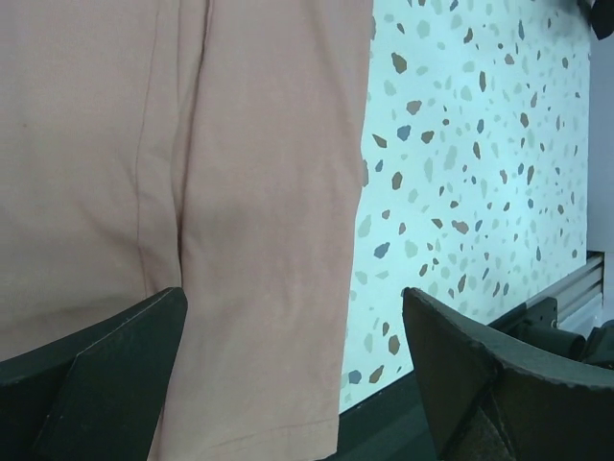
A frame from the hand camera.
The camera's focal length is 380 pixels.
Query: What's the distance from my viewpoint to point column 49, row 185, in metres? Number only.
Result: 0.177
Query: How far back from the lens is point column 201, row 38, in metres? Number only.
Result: 0.212
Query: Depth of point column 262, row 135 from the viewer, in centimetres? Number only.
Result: 23.8
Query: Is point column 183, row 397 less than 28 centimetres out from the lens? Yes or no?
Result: yes
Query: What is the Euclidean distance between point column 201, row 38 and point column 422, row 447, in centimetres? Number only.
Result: 39.4
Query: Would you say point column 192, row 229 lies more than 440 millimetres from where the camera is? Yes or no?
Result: no
